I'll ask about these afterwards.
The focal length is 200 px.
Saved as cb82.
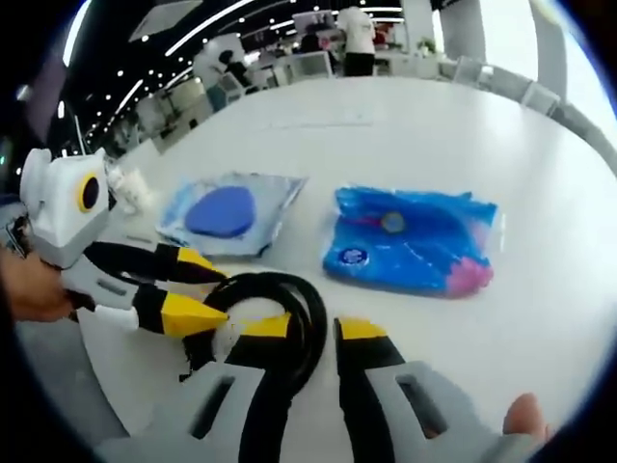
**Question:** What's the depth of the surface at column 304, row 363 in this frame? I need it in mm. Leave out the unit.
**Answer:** 108

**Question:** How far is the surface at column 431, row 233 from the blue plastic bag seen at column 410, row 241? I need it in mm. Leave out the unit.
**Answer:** 18

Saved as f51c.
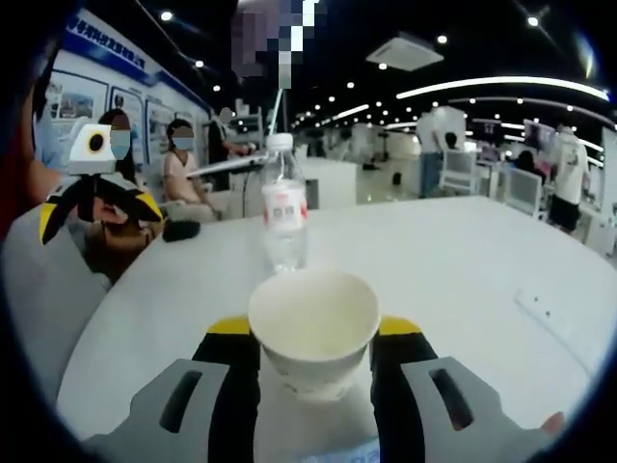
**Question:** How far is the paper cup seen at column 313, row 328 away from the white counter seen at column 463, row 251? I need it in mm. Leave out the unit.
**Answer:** 323

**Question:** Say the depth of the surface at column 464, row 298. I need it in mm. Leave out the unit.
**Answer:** 185

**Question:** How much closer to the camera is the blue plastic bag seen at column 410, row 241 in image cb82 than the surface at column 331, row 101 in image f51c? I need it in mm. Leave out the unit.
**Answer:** 4055

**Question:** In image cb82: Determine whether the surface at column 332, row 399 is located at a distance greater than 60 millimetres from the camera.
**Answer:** yes

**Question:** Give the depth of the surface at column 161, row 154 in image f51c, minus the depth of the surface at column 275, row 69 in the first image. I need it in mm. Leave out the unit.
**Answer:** -643

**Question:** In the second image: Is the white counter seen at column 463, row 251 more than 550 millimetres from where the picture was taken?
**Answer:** no

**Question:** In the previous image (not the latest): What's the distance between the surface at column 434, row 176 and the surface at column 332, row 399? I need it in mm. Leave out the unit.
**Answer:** 238

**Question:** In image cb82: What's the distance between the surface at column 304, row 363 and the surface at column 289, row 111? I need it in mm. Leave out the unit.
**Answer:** 530

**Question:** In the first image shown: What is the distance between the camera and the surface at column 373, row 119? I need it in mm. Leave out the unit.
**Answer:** 336

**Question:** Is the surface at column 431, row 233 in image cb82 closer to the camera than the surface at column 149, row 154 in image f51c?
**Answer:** yes

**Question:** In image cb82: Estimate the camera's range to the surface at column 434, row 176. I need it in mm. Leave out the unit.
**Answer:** 203

